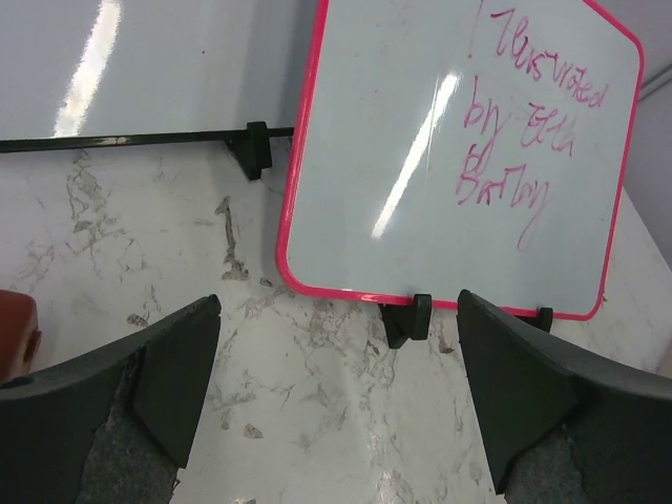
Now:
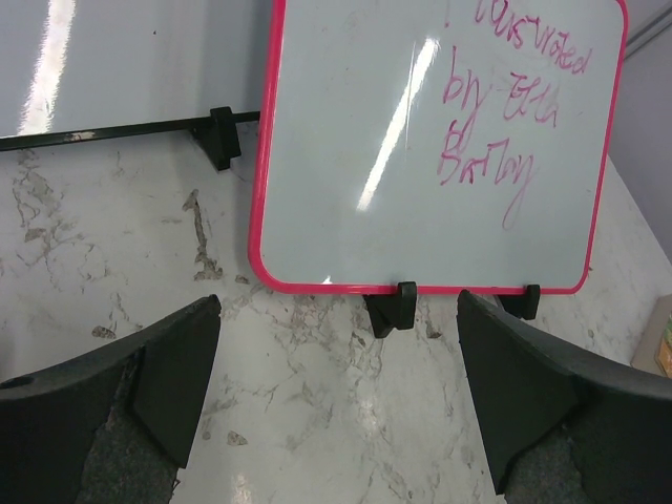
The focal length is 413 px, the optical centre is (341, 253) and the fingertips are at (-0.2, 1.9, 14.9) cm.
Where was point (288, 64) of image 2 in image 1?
[323, 83]
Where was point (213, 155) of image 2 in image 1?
[246, 166]
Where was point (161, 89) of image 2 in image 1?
[203, 102]
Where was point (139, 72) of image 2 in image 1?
[184, 86]
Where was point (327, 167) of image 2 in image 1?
[353, 180]
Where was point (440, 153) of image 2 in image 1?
[459, 174]
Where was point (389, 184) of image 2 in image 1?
[410, 200]
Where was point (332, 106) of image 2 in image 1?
[360, 124]
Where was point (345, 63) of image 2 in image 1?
[374, 86]
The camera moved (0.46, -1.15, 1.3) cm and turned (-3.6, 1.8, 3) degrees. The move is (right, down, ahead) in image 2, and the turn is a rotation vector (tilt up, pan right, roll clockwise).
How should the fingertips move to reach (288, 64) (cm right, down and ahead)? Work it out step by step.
Match in image 1: (323, 83)
Lens distortion: small, but the parallax is too slight for a reliable depth
Depth by eye ≈ 21.8 cm
Right of the camera ≈ -2.9 cm
Down from the camera ≈ -10.1 cm
From the fingertips = (right, down, depth) - fingertips = (-2.9, -10.1, 21.8) - (-0.2, 1.9, 14.9) = (-2.7, -12.0, 6.9) cm
Would the fingertips close on that exact spot? no
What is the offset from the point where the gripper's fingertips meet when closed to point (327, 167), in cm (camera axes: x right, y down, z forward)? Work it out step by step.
Match in image 1: (353, 180)
Lens distortion: small
Without the rotation = (353, 180) rotated by (3.6, -1.8, -3) degrees = (336, 153)
Shift in y = 153 - 167 = -14 px
Pixels from centre = 153 - 253 = -100 px
Depth = (focal length * move down - pixels from centre * move ahead) / shift = (413 * (-1.15) - (-100) * 1.3) / (-14) = (-474.95 - (-130)) / (-14) = -344.95 / (-14) = 24.6 cm
Right of the camera = (x - centre x) * depth / focal length = (327 - 341) * 24.6 / 413 = -0.8 cm
Down from the camera = (y - centre y) * depth / focal length = (167 - 253) * 24.6 / 413 = -5.1 cm
From the fingertips = (right, down, depth) - fingertips = (-0.8, -5.1, 24.6) - (-0.2, 1.9, 14.9) = (-0.6, -7.0, 9.7) cm
Would the fingertips close on that exact spot? no
